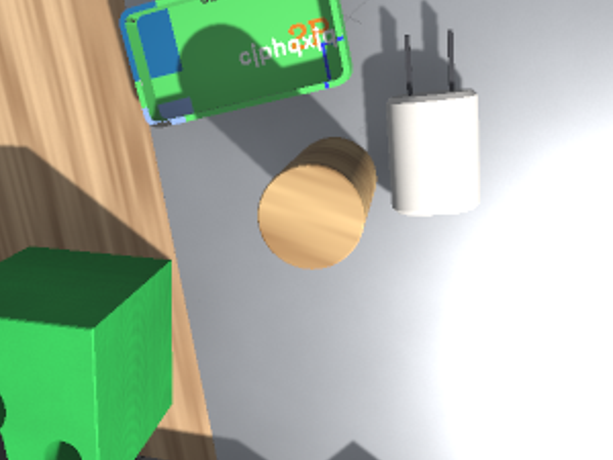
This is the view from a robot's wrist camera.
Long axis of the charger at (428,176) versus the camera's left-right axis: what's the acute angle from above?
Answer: Approx. 85 deg
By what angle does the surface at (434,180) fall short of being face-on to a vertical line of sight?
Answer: Approx. 0 deg
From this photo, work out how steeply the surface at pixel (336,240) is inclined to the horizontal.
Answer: Approx. 0 deg
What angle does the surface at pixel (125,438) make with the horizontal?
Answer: Approx. 90 deg
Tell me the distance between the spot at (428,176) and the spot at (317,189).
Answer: Approx. 47 mm
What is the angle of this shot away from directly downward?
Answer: Approx. 17 deg
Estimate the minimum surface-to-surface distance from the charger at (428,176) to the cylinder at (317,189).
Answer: Approx. 5 mm
